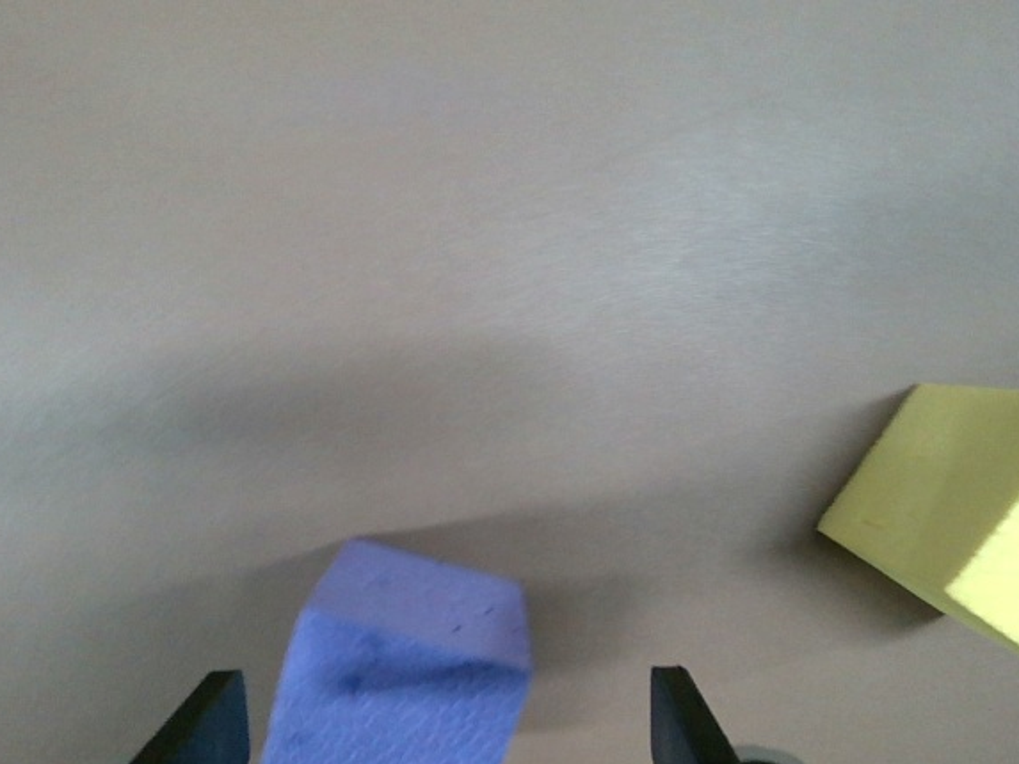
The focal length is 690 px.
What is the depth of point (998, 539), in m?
0.162
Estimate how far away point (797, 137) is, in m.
0.213
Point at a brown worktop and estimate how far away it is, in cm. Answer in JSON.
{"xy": [456, 231], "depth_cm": 21.4}
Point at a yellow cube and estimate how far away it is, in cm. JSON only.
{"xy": [962, 532], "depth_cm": 17.1}
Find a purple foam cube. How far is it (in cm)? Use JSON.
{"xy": [393, 718], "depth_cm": 17.0}
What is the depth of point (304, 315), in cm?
21.7
